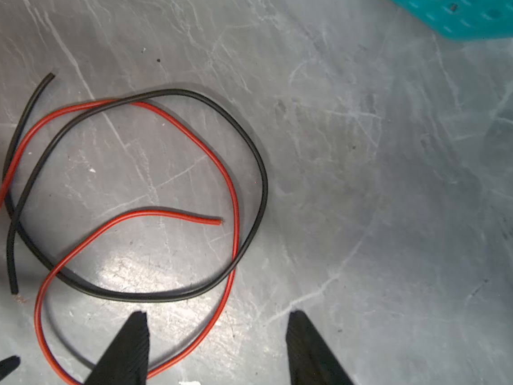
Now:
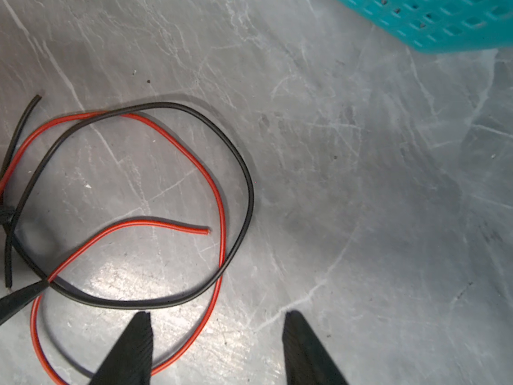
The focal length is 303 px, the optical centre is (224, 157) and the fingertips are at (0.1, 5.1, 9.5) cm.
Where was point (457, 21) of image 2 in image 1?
[501, 4]
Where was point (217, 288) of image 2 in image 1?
[230, 281]
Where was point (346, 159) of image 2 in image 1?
[364, 150]
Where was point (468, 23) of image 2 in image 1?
out of view
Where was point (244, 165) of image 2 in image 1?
[258, 154]
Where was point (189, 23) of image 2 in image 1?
out of view
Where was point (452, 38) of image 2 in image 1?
[490, 23]
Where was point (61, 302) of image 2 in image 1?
[64, 291]
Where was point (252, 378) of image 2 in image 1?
[260, 372]
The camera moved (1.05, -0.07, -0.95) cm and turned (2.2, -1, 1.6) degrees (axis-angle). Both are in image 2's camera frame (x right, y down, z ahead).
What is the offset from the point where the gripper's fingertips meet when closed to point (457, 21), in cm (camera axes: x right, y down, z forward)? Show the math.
In image 1: (501, 4)
Lens distortion: small
With the camera's turn undone = (501, 4) rotated by (-2.2, 1, -1.6) degrees = (501, 8)
Disparity in x = 501 - 457 = 44 px
Pixels from centre = 501 - 224 = 277 px
Depth = (focal length * move right - pixels from centre * move ahead) / disparity = (303 * 1.05 - 277 * (-0.95)) / 44 = (318.15 - (-263.15)) / 44 = 581.3 / 44 = 13.2 cm
Right of the camera: about 10.2 cm
Down from the camera: about -5.5 cm
From the fingertips = (right, down, depth) - fingertips = (10.2, -5.5, 13.2) - (0.1, 5.1, 9.5) = (10.1, -10.6, 3.7) cm
Is that point where the fingertips would close? no
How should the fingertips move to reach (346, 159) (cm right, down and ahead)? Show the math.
In image 1: (364, 150)
Lens distortion: small
With the camera's turn undone = (364, 150) rotated by (-2.2, 1, -1.6) degrees = (370, 158)
Disparity in x = 370 - 346 = 24 px
Pixels from centre = 370 - 224 = 146 px
Depth = (focal length * move right - pixels from centre * move ahead) / disparity = (303 * 1.05 - 146 * (-0.95)) / 24 = (318.15 - (-138.7)) / 24 = 456.85 / 24 = 19.0 cm
Right of the camera = (x - centre x) * depth / focal length = (346 - 224) * 19.0 / 303 = 7.7 cm
Down from the camera = (y - centre y) * depth / focal length = (159 - 157) * 19.0 / 303 = 0.1 cm
From the fingertips = (right, down, depth) - fingertips = (7.7, 0.1, 19.0) - (0.1, 5.1, 9.5) = (7.6, -5.0, 9.5) cm
Is that point where the fingertips would close? no
